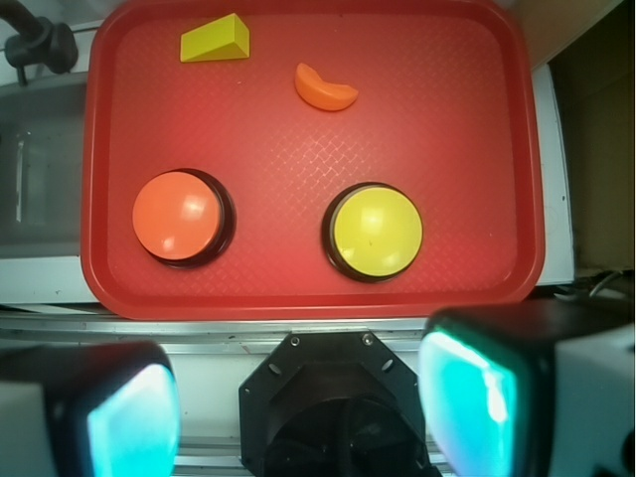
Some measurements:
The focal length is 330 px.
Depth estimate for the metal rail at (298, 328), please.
roughly 276 millimetres

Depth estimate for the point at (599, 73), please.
roughly 264 millimetres

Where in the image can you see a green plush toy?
I'd need a view that shows the green plush toy, and this one doesn't.

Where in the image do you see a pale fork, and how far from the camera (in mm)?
I can't spot any pale fork.

